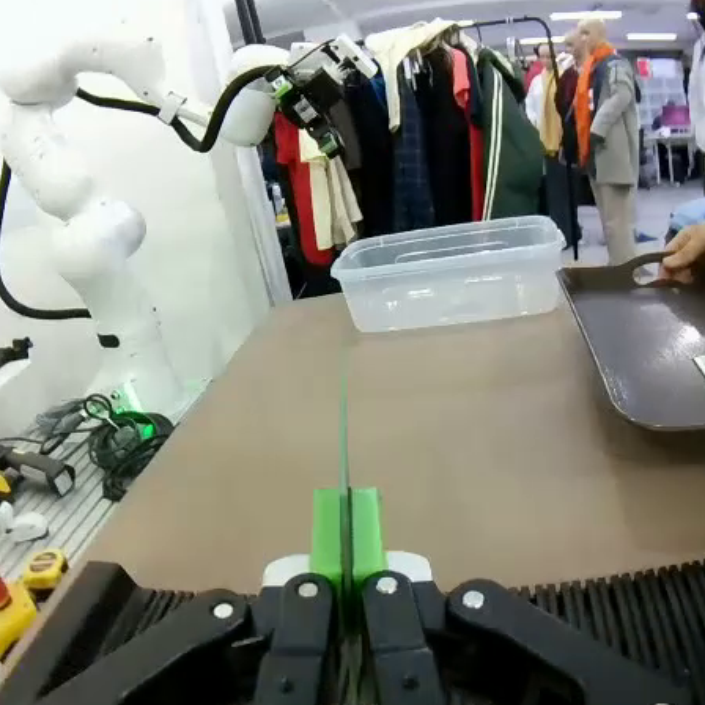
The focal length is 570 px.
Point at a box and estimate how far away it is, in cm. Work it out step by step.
Location: (457, 274)
Edge pixels: (342, 288), (562, 262)
Apparent span = sqrt((562 - 342)^2 + (288 - 262)^2) = 222 px
Actual span ≈ 30.5 cm
Depth = focal length * actual span / apparent span = 570 * 30.5 / 222 = 78.3 cm
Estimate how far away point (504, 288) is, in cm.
73.8
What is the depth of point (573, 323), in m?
0.71
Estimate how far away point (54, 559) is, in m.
0.61
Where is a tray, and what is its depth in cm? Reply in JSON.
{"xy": [669, 343], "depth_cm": 47.3}
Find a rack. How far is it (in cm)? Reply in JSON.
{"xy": [653, 636], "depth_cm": 25.4}
